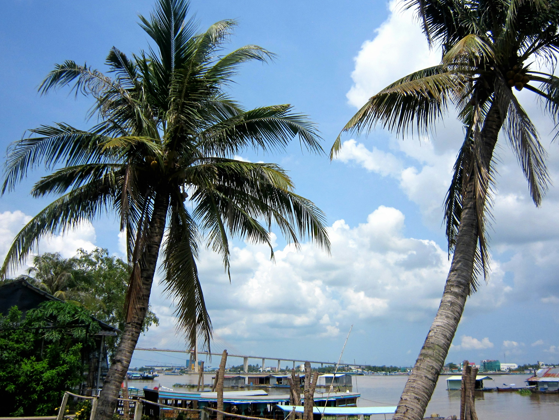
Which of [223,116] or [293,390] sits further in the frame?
[293,390]

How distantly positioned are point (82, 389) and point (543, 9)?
20002 mm

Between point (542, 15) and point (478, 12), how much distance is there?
101cm

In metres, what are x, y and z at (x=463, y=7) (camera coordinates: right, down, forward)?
(2.67, -2.93, 6.56)

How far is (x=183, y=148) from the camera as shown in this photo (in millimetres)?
8925

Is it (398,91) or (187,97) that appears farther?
(187,97)

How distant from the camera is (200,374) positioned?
30.1m

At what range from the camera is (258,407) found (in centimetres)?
2486

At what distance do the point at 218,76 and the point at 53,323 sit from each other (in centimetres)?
1181

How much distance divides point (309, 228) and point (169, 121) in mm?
3378

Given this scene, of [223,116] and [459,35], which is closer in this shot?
[459,35]

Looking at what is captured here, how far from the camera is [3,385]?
14764mm

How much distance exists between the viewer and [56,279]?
29962 millimetres

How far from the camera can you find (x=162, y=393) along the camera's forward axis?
22.8m

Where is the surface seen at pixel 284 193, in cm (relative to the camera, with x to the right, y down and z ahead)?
(10, -32, 925)

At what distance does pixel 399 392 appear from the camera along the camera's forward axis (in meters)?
76.5

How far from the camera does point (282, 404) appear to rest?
79.3 feet

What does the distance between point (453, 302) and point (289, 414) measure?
1473 cm

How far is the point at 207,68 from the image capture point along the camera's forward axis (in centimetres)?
946

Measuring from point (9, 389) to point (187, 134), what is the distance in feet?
36.8

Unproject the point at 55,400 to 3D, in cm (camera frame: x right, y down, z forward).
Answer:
(-736, 626, 1546)

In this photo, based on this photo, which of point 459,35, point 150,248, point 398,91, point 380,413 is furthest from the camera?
point 380,413

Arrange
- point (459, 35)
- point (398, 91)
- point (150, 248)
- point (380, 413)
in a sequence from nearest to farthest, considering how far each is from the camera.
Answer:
point (398, 91), point (459, 35), point (150, 248), point (380, 413)
